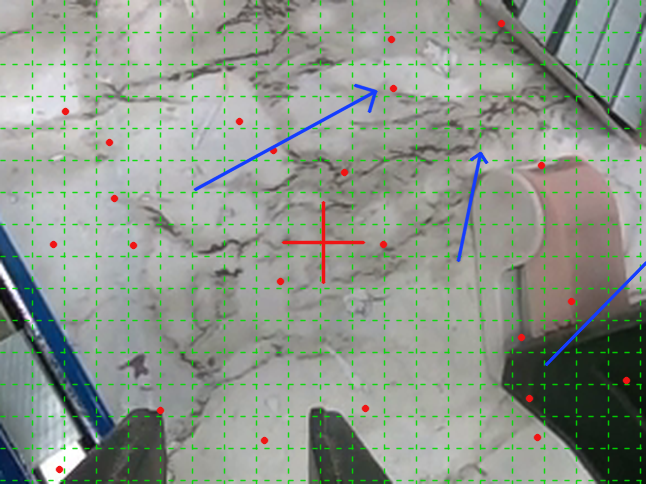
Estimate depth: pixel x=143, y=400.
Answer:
From the lens, pixel x=143, y=400 is about 0.220 meters away.
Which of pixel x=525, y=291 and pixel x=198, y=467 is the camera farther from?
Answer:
Of pixel x=525, y=291 and pixel x=198, y=467, the one sitting further away is pixel x=525, y=291.
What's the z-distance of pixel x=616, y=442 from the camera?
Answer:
The distance between the lens and pixel x=616, y=442 is 0.230 meters.
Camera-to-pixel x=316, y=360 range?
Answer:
From where the picture was taken, pixel x=316, y=360 is about 0.245 meters away.
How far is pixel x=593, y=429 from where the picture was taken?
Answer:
The camera sees pixel x=593, y=429 at a depth of 0.235 meters.
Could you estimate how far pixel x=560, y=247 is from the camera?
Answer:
Pixel x=560, y=247 sits 0.246 meters from the camera.
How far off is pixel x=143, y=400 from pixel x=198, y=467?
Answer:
Pixel x=198, y=467 and pixel x=143, y=400 are 0.023 meters apart.
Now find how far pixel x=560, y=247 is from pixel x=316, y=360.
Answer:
The Euclidean distance from pixel x=316, y=360 to pixel x=560, y=247 measures 0.068 meters.
